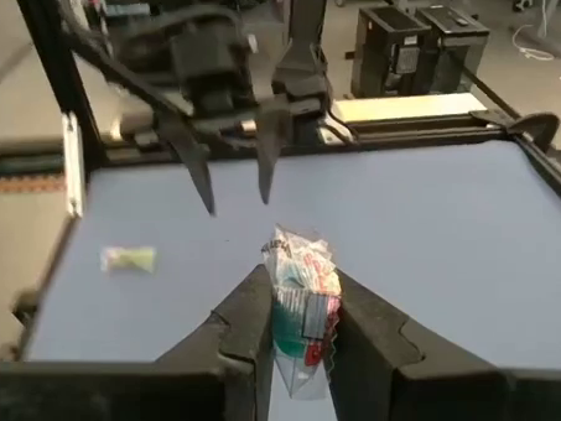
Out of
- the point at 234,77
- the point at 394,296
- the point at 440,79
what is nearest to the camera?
the point at 234,77

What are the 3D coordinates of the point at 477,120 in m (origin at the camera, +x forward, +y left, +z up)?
(0.741, -0.356, 0.163)

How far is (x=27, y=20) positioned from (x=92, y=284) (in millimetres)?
353

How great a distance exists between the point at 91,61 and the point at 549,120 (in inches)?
29.30

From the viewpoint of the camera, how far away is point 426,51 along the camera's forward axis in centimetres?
213.7

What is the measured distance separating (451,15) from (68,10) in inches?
89.12

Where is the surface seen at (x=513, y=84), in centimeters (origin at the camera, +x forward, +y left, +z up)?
(269.0, -152.4, 82.5)

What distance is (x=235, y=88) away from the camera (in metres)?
0.339

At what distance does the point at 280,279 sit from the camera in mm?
90

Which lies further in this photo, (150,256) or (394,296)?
(150,256)

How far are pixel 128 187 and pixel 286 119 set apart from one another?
14.86 inches

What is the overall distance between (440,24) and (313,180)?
1.950m

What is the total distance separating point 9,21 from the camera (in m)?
3.798

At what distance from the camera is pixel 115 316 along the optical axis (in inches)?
18.00

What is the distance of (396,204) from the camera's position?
23.39 inches

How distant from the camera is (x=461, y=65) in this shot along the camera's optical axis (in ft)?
7.121

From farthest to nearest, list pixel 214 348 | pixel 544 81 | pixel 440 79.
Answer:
pixel 544 81
pixel 440 79
pixel 214 348

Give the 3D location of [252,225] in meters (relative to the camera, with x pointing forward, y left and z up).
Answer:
(0.564, 0.041, -0.022)

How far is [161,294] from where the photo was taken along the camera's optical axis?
481 mm

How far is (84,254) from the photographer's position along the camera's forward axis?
1.726ft

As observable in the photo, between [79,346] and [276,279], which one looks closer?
[276,279]

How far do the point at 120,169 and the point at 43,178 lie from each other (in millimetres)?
135

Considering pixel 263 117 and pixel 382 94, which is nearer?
pixel 263 117
